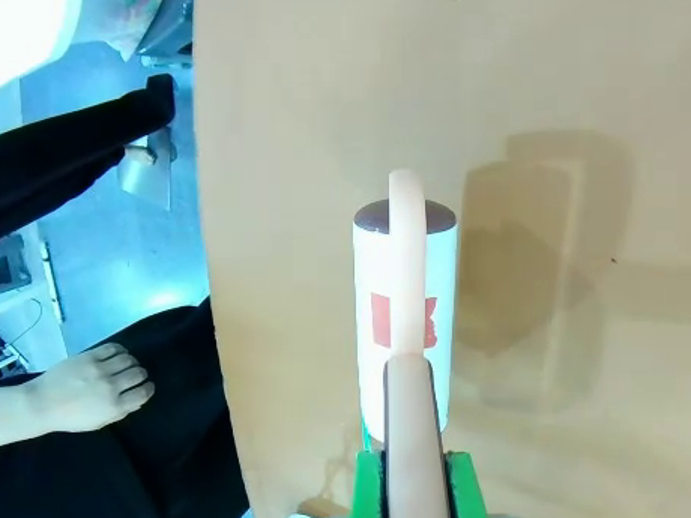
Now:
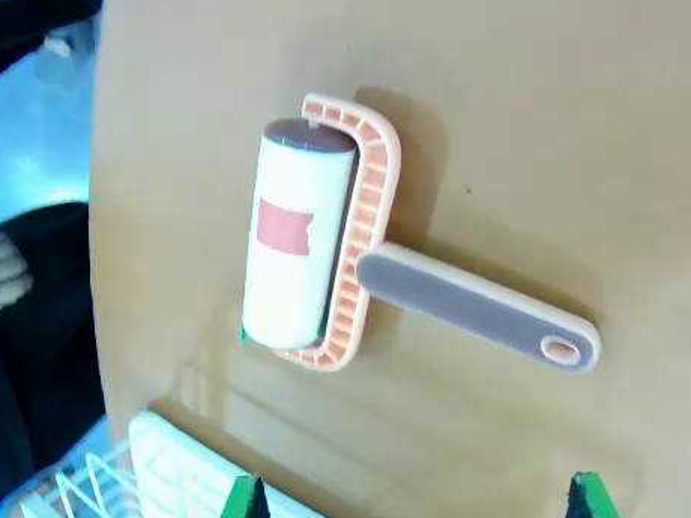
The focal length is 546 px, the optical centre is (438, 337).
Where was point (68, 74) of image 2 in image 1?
[155, 182]
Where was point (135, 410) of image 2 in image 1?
[285, 513]
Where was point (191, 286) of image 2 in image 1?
[331, 387]
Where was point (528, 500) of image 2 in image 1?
out of view
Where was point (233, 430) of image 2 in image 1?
out of view
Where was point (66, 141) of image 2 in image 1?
[166, 247]
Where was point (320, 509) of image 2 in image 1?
out of view
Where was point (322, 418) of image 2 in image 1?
hidden
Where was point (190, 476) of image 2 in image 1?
out of view
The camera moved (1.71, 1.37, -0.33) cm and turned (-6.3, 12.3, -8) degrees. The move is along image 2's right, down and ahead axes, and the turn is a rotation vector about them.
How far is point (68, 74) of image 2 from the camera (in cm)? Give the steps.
Same point in image 1: (155, 182)
Lens distortion: too large to triangulate
Estimated depth ≈ 123.1 cm
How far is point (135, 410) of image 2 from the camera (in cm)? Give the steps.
Same point in image 1: (285, 513)
Lens distortion: too large to triangulate
Estimated depth ≈ 41.1 cm
